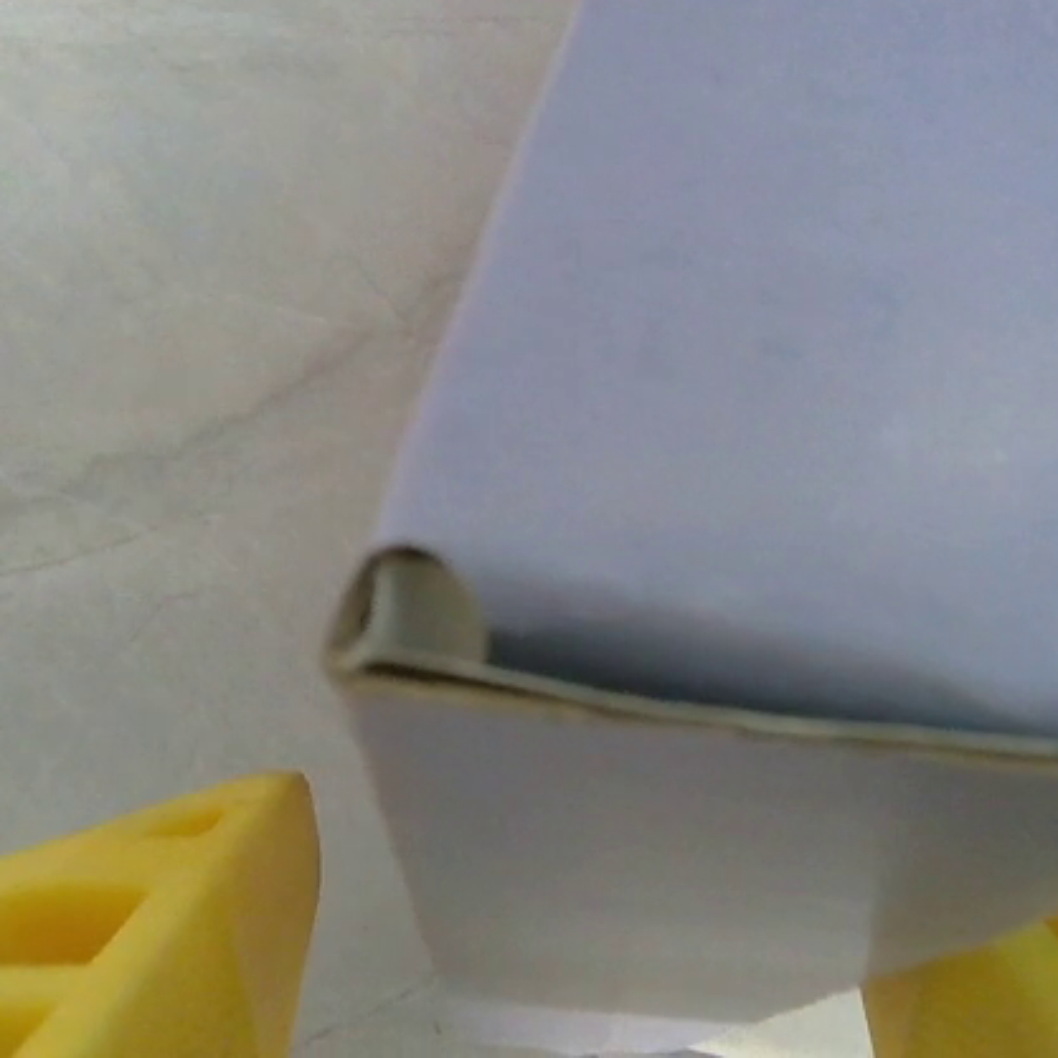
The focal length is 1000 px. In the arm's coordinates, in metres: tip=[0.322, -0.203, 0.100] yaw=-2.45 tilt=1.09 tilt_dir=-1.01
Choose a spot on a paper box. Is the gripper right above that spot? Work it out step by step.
Paper box: pixel (833, 612)
Where the gripper would land: (577, 829)
Gap right in the image ≈ -0.008 m (measured in the arm's xy plane; from this camera angle, the point appears right of the landing spot)
Gap up in the image ≈ -0.011 m (measured in the arm's xy plane; from this camera angle, the point appears above the landing spot)
Image right, in the arm's axes = (cos(yaw), sin(yaw)) = (cos(-2.45), sin(-2.45)) = (-0.770, -0.638)
Image up, in the arm's axes = (-sin(yaw), cos(yaw)) = (0.638, -0.770)
Move = gap right × image right + gap up × image up = -0.008 × (-0.770, -0.638) + (-0.011) × (0.638, -0.770) = (-0.001, 0.014) m
Goal = tip + move = (0.322, -0.203) + (-0.001, 0.014) = (0.321, -0.189) m
Distance to move = √((-0.001)² + 0.014²) = 0.014 m
Lined up (within 0.02 m)? 0.014 < 0.02, so yes
